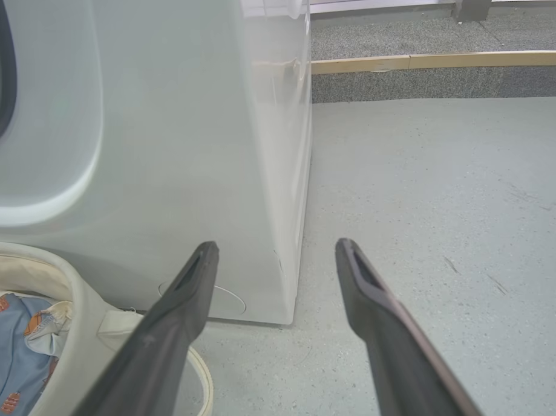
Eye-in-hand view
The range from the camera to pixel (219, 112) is 16.6 cm.
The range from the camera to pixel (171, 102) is 16.5 cm.
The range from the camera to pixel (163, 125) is 17.8 cm.
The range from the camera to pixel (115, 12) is 13.4 cm.
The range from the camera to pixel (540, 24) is 79.8 cm.
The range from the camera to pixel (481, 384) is 36.4 cm.
